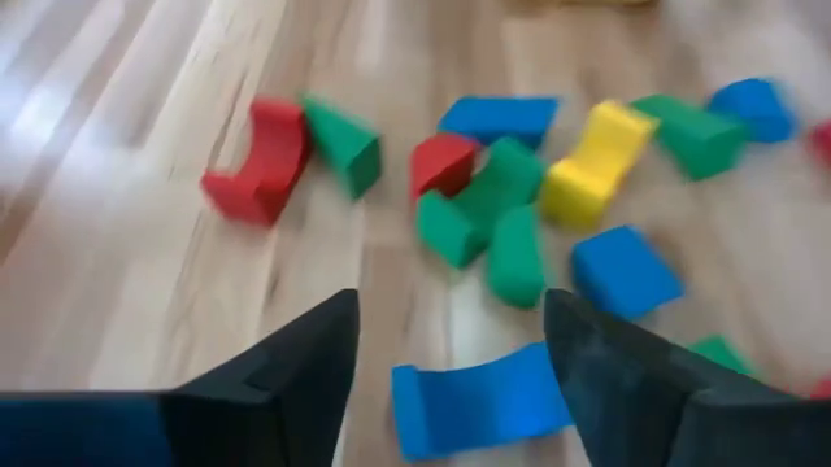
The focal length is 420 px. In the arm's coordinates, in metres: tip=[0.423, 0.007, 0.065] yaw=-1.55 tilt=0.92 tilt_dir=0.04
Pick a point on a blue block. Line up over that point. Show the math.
Blue block: at (479, 397)
Going straight down, the gripper lands at: (447, 380)
Error right in the picture: about 0.012 m
Error up in the picture: about -0.007 m
Picture right, in the arm's axes = (cos(yaw), sin(yaw)) = (cos(-1.55), sin(-1.55)) = (0.021, -1.000)
Picture up, in the arm's axes = (-sin(yaw), cos(yaw)) = (1.000, 0.021)
Move = error right * picture right + error up * picture up = 0.012 * (0.021, -1.000) + (-0.007) * (1.000, 0.021) = (-0.007, -0.012) m
Goal = tip + move = (0.423, 0.007) + (-0.007, -0.012) = (0.416, -0.005) m
Length of the move = sqrt((-0.007)^2 + (-0.012)^2) = 0.014 m
Lined up already (within 0.02 m)? 0.014 < 0.02, so yes
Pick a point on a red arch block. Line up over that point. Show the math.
Red arch block: at (260, 164)
Going straight down, the gripper lands at: (447, 380)
Error right in the picture: about -0.097 m
Error up in the picture: about 0.111 m
Picture right, in the arm's axes = (cos(yaw), sin(yaw)) = (cos(-1.55), sin(-1.55)) = (0.021, -1.000)
Picture up, in the arm's axes = (-sin(yaw), cos(yaw)) = (1.000, 0.021)
Move = error right * picture right + error up * picture up = -0.097 * (0.021, -1.000) + 0.111 * (1.000, 0.021) = (0.109, 0.099) m
Goal = tip + move = (0.423, 0.007) + (0.109, 0.099) = (0.532, 0.106) m
Length of the move = sqrt(0.109^2 + 0.099^2) = 0.147 m
Lined up already (within 0.02 m)? 0.147 >= 0.02, so no
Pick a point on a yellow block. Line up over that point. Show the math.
Yellow block: at (596, 164)
Going straight down, the gripper lands at: (447, 380)
Error right in the picture: about 0.080 m
Error up in the picture: about 0.105 m
Picture right, in the arm's axes = (cos(yaw), sin(yaw)) = (cos(-1.55), sin(-1.55)) = (0.021, -1.000)
Picture up, in the arm's axes = (-sin(yaw), cos(yaw)) = (1.000, 0.021)
Move = error right * picture right + error up * picture up = 0.080 * (0.021, -1.000) + 0.105 * (1.000, 0.021) = (0.107, -0.078) m
Goal = tip + move = (0.423, 0.007) + (0.107, -0.078) = (0.530, -0.071) m
Length of the move = sqrt(0.107^2 + (-0.078)^2) = 0.132 m
Lined up already (within 0.02 m)? 0.132 >= 0.02, so no
